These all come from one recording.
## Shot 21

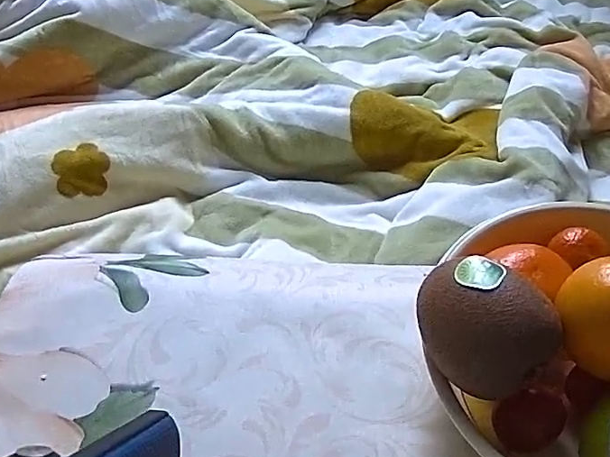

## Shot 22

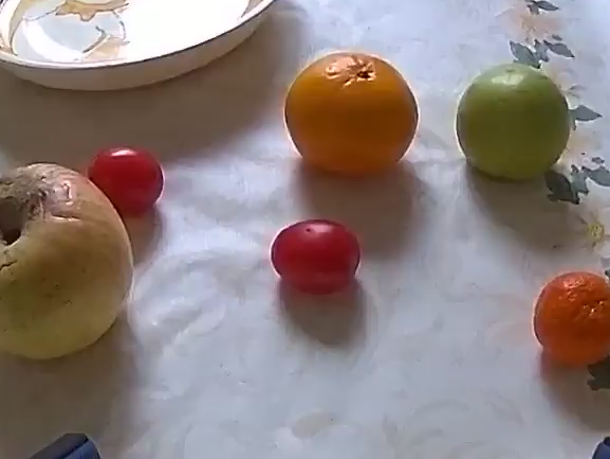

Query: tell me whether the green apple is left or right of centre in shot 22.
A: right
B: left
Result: A
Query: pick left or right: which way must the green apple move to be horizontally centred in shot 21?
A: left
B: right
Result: A
